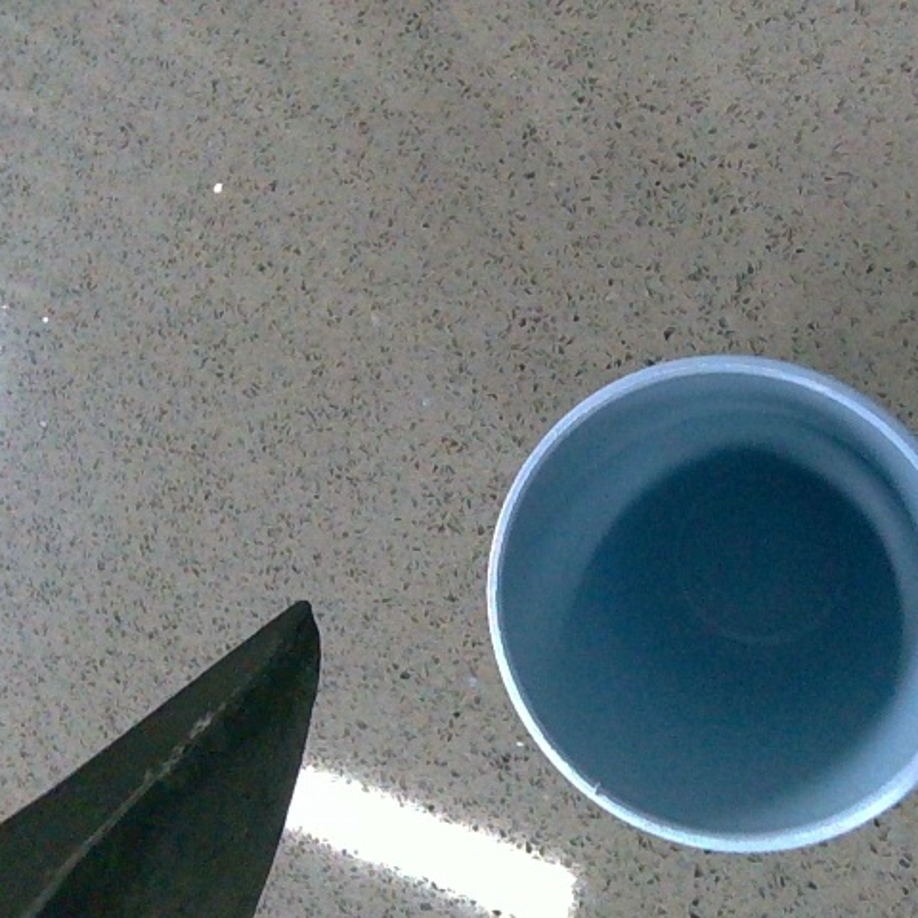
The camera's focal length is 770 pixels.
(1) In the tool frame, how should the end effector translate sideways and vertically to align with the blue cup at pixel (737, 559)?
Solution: right 43 millimetres, down 62 millimetres
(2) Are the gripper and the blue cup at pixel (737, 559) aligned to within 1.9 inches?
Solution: no
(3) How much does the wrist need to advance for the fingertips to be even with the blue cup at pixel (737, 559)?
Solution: 100 millimetres
